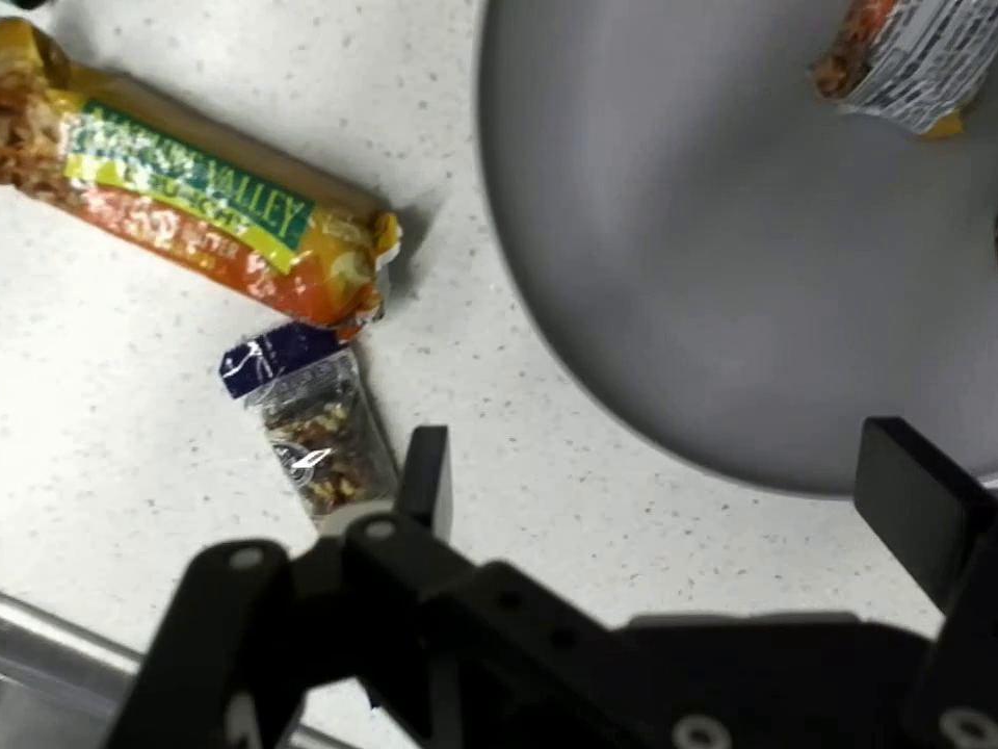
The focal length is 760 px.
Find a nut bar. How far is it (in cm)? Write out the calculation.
Location: (82, 138)
Edges: (142, 246), (207, 119)
Size in the image = √((207 − 142)² + (246 − 119)²) = 143 px
True size ≈ 4.2 cm
Distance = focal length × true size ÷ size in the image = 760 × 4.2 ÷ 143 = 22.3 cm
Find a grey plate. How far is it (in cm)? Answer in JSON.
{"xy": [747, 246], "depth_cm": 24.8}
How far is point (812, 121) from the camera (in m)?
0.231
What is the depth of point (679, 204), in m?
0.242
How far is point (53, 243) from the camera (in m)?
0.248
